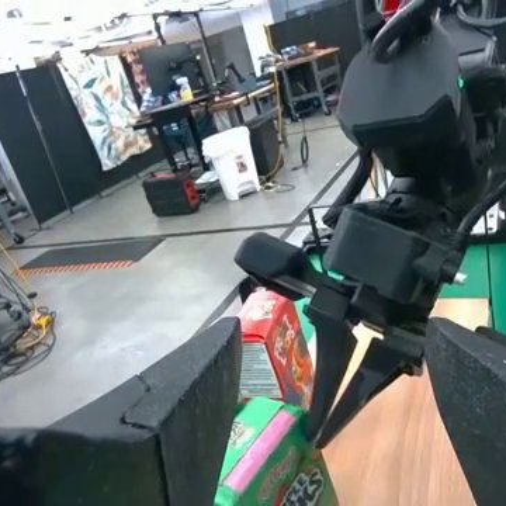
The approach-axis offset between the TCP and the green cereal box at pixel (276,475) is 10 centimeters.
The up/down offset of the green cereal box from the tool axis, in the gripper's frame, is 14 centimeters down.
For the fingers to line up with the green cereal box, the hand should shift 2 centimeters to the left.
